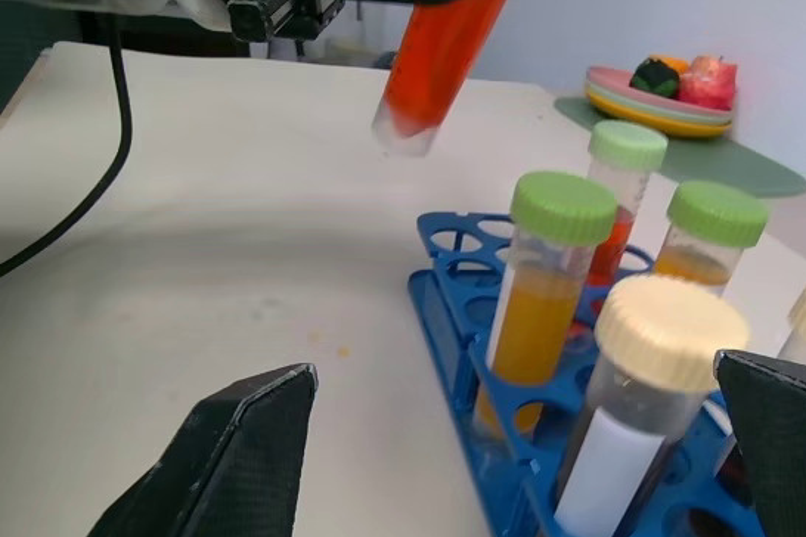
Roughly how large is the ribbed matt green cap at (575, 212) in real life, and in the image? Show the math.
Actual span ~ 3.2 cm
Edge pixels: (516, 193), (611, 224)
Span in the image = sqrt((611 - 516)**2 + (224 - 193)**2) = 100 px
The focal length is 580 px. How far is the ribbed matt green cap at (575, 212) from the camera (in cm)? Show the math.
Depth = focal length * actual span / span in the image = 580 * 3.2 / 100 = 18.6 cm
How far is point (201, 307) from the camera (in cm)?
29.9
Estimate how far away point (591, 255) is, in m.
0.195
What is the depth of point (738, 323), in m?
0.138
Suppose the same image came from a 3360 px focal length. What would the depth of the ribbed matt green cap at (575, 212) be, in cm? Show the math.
Depth = focal length * actual span / span in the image = 3360 * 3.2 / 100 = 107.5 cm
